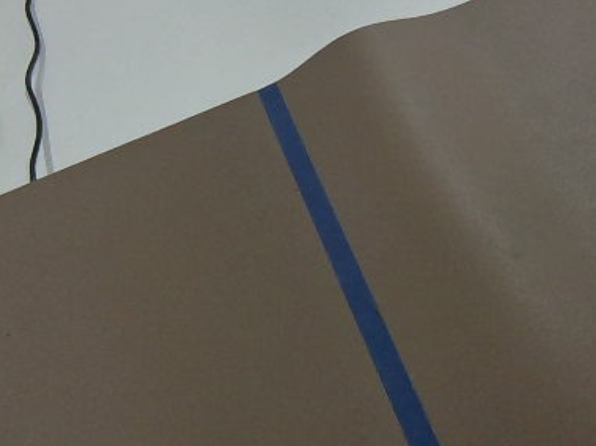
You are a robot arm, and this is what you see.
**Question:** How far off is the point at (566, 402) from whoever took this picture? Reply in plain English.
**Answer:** The camera is 25.2 cm from the point at (566, 402).

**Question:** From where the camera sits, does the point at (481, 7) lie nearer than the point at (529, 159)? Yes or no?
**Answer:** No

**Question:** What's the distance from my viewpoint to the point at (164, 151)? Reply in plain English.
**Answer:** About 35.1 cm from the camera.

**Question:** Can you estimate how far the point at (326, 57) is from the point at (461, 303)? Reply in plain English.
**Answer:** ~14.1 cm

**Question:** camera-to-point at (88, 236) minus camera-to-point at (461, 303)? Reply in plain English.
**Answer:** Approximately 5.9 cm.

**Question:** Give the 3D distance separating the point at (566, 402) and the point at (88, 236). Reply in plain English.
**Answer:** Straight line: 21.5 cm.

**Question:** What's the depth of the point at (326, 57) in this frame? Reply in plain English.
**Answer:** It's 35.1 cm away.

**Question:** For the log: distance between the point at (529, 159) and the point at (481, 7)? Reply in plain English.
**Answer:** Estimated: 9.2 cm.

